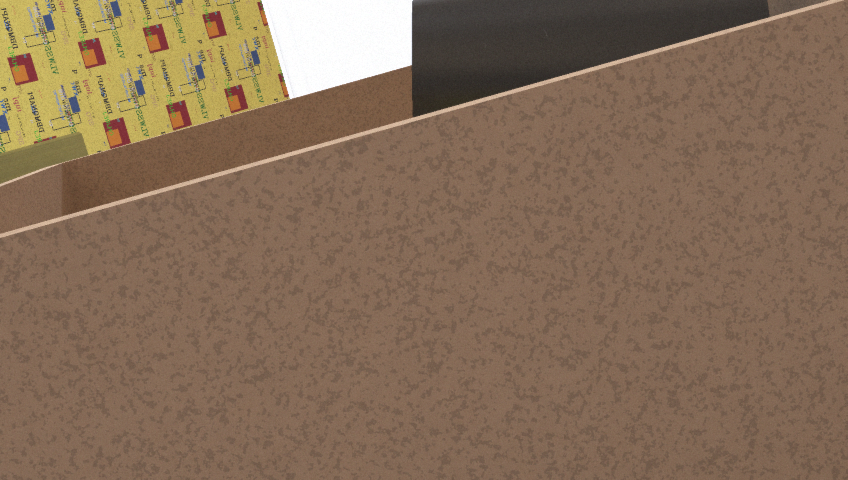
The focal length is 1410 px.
Question: how far away is the spot at pixel (374, 237) from the camera in this shot
Answer in mm. Format: JSON
Answer: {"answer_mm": 164}

Question: distance from camera to the spot at pixel (125, 350), in mm? Format: JSON
Answer: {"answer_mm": 163}

Question: What distance separates the spot at pixel (28, 71) from the camera, in mm? Format: JSON
Answer: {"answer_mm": 3924}

Question: distance from camera to the spot at pixel (350, 126), in mm? Format: JSON
Answer: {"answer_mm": 532}

Question: Let me check the distance from the spot at pixel (125, 350) to the spot at pixel (350, 126). Answer in mm. Format: JSON
Answer: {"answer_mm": 373}

